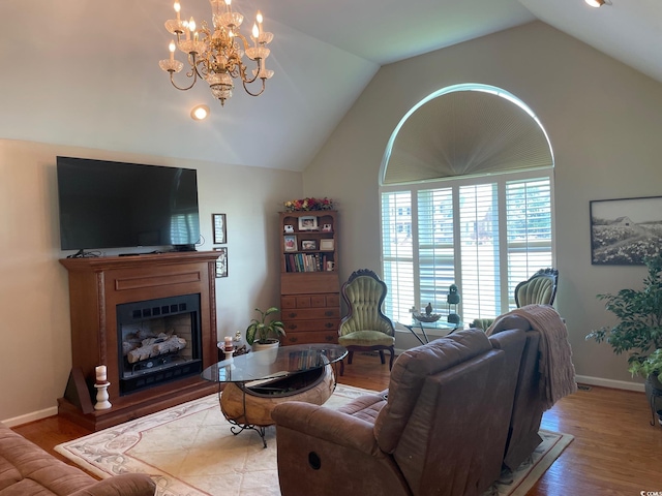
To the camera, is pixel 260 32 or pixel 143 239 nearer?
pixel 260 32

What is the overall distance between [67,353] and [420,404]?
12.0ft

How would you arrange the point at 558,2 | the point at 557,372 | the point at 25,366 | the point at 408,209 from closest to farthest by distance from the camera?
the point at 557,372 → the point at 558,2 → the point at 25,366 → the point at 408,209

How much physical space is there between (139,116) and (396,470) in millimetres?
3924

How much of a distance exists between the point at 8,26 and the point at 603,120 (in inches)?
195

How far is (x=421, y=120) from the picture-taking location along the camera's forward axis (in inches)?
219

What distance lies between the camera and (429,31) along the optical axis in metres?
4.67

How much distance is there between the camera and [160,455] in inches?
131

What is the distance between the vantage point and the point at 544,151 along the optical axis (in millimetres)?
4727

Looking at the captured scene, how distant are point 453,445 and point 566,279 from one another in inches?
120

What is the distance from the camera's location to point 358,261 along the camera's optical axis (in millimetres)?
6129

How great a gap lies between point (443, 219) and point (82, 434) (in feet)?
13.7

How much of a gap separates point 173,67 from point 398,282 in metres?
3.86

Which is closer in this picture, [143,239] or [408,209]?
[143,239]

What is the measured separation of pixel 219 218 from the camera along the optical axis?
556cm

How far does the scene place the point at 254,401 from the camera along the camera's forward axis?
3314 mm

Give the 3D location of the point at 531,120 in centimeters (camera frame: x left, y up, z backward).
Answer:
(-210, 134, -482)

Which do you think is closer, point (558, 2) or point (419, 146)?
point (558, 2)

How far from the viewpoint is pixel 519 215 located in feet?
16.0

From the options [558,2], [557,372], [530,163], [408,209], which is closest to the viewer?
[557,372]

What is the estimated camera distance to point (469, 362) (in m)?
2.20

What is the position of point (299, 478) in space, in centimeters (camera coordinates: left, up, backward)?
(17, -123, -245)

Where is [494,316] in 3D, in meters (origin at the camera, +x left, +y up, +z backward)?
(-1.82, -0.76, -5.11)
